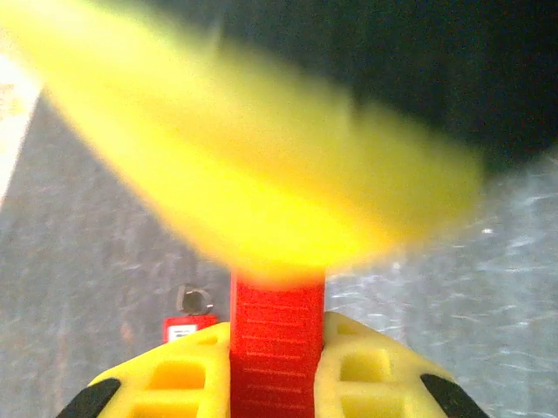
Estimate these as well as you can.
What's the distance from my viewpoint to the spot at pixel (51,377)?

0.357 metres

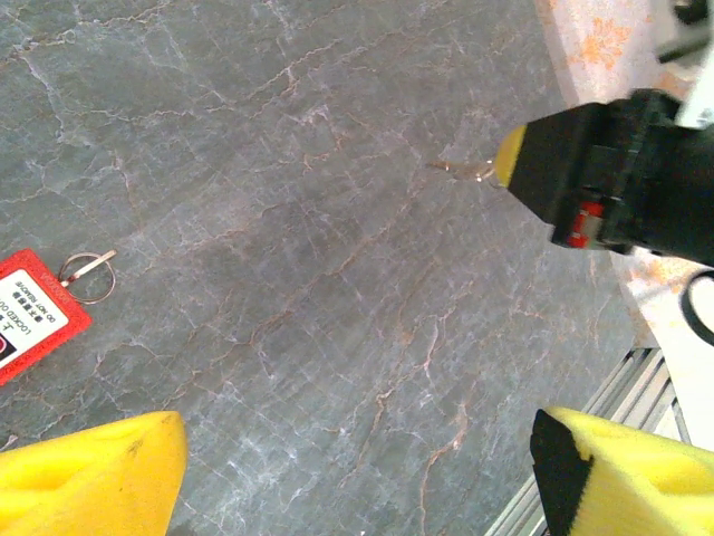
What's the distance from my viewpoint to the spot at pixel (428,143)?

0.351 metres

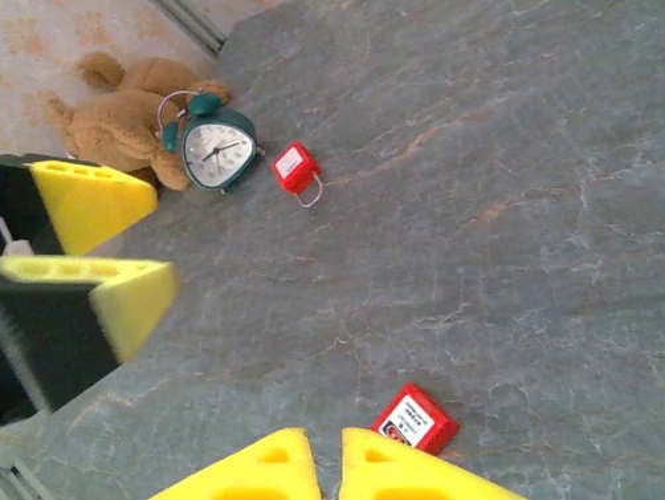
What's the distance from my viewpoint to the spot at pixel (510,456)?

0.289 metres

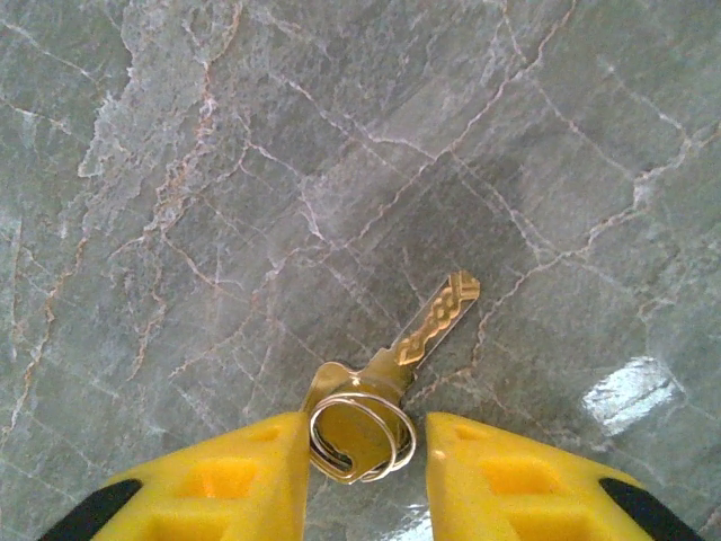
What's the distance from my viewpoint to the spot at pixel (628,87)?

0.079 metres

